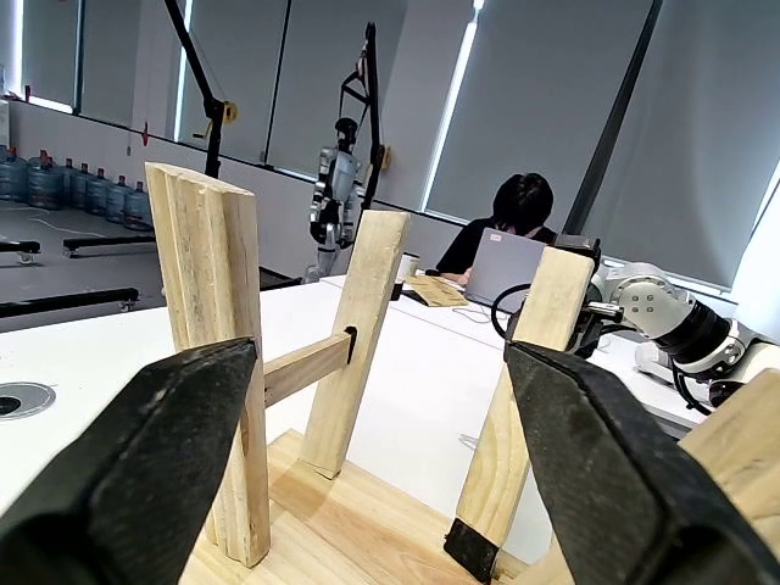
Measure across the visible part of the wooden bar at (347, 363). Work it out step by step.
Physical size: about 22.2 cm
Opposite edges: (319, 471), (387, 212)
Size in pixels = sqrt((387 - 319)^2 + (471 - 212)^2) = 268 px
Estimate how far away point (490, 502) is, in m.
0.25
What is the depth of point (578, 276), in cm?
24.7
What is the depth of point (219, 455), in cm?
8.0
